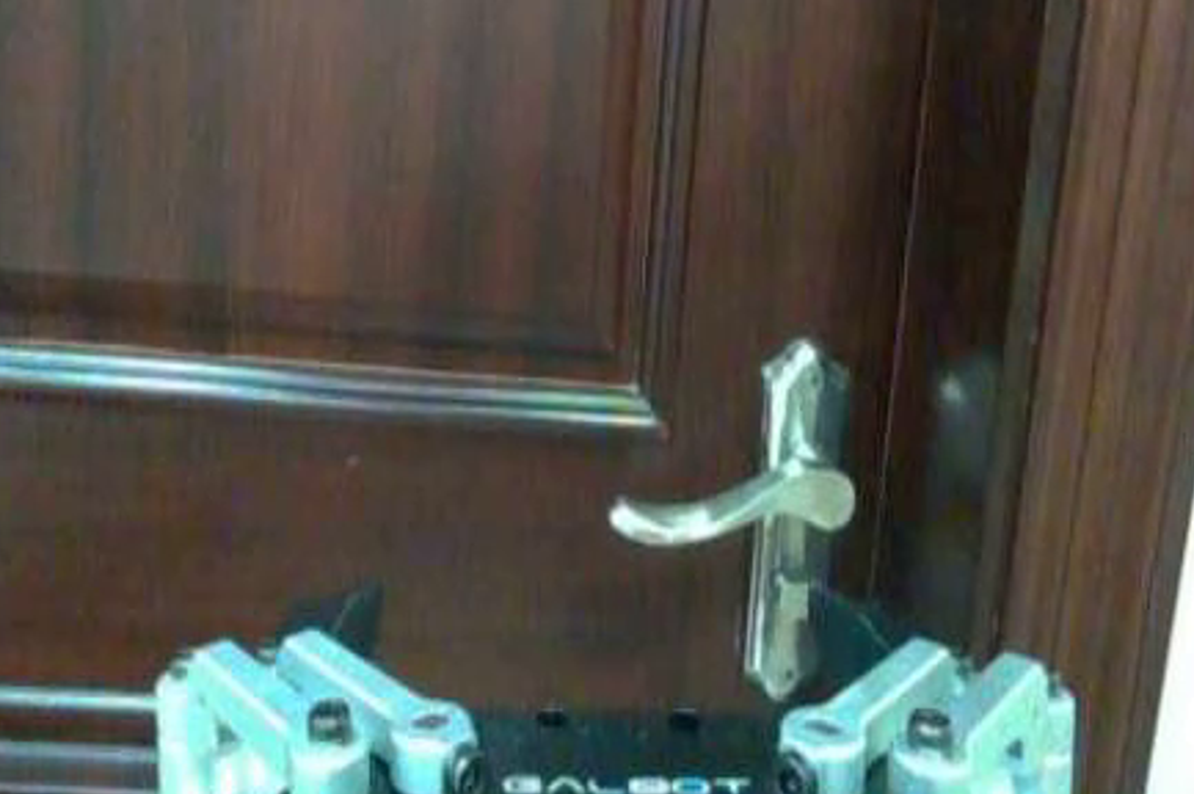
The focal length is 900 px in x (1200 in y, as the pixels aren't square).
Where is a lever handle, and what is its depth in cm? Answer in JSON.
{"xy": [806, 492], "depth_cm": 41.0}
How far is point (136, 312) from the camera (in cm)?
43.3
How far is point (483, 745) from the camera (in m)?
0.13
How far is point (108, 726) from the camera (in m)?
0.46
